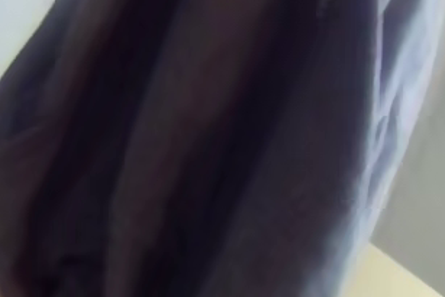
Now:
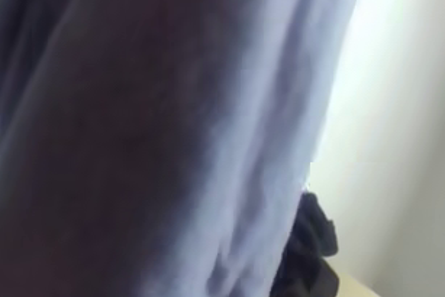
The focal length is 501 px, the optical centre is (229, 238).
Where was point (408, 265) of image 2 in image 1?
[395, 235]
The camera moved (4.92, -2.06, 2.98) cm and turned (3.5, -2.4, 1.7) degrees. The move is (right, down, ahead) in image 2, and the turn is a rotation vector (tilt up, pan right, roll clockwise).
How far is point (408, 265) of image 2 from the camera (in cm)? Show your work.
In image 1: (395, 235)
Lens distortion: too large to triangulate
Depth by eye ≈ 181.0 cm
